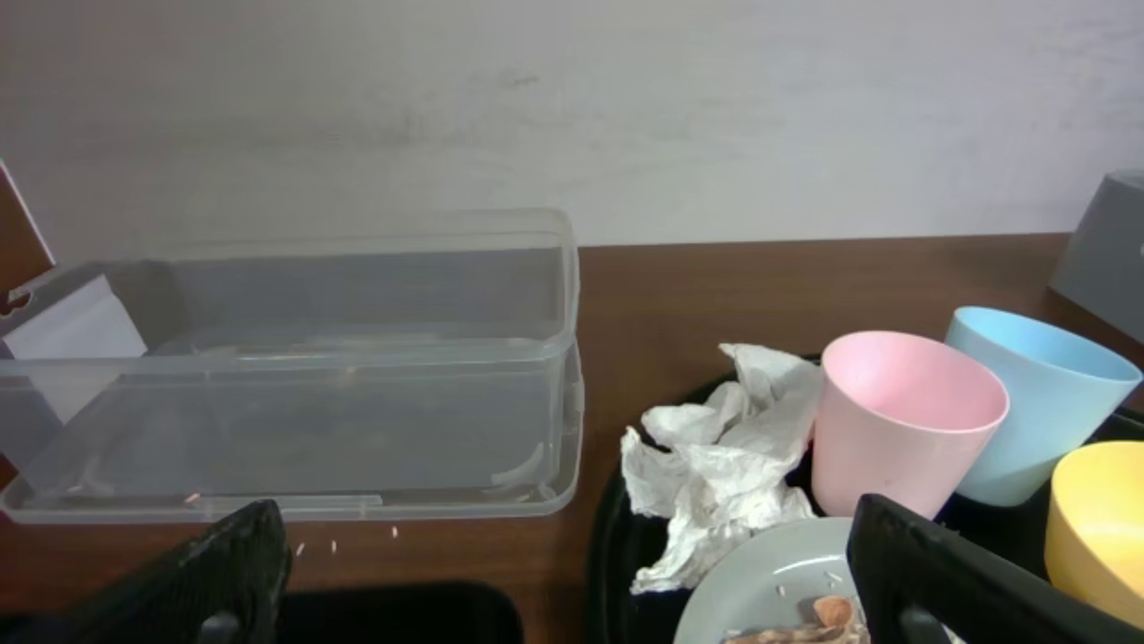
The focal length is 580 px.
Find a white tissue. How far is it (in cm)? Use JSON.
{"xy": [708, 483], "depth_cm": 28.5}
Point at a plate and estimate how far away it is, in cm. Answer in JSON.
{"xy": [789, 569], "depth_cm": 26.7}
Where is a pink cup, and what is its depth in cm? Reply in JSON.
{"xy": [916, 401], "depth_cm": 29.8}
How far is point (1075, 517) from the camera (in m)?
0.274
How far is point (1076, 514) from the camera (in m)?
0.274
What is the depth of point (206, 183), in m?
0.578
